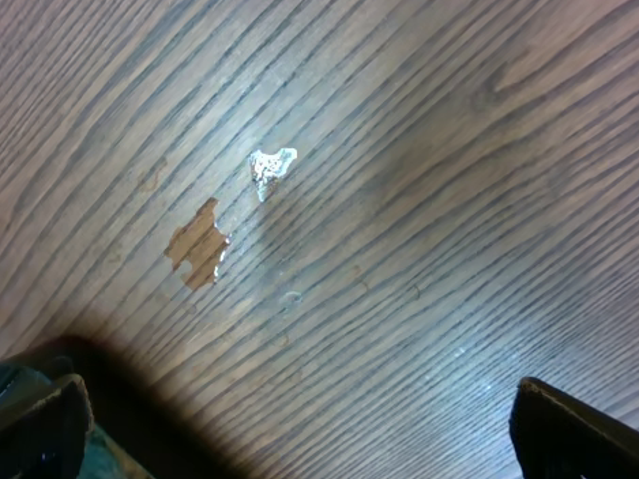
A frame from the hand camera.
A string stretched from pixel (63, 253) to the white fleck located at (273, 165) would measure 121 mm.
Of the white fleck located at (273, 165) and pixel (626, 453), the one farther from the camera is the white fleck located at (273, 165).
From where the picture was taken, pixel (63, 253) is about 224 mm away.
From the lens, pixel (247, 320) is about 227 mm away.
